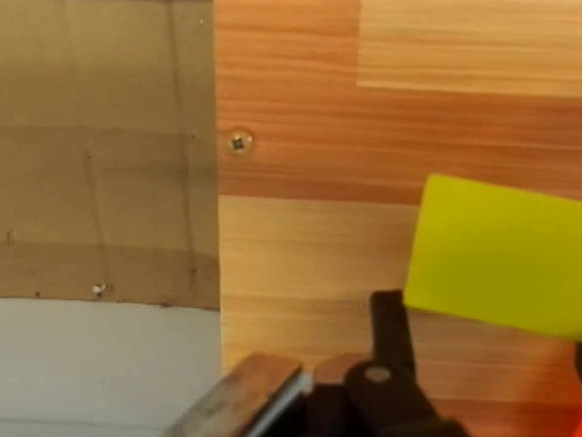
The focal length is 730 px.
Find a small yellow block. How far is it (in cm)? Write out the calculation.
Location: (518, 250)
Opposite edges: (504, 325), (530, 192)
Span in pixels = sqrt((530 - 504)^2 + (325 - 192)^2) = 136 px
Physical span ≈ 2.9 cm
Depth = focal length * physical span / span in pixels = 730 * 2.9 / 136 = 15.6 cm
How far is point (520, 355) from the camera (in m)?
0.220
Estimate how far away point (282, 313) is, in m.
0.216
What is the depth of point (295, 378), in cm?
12.3
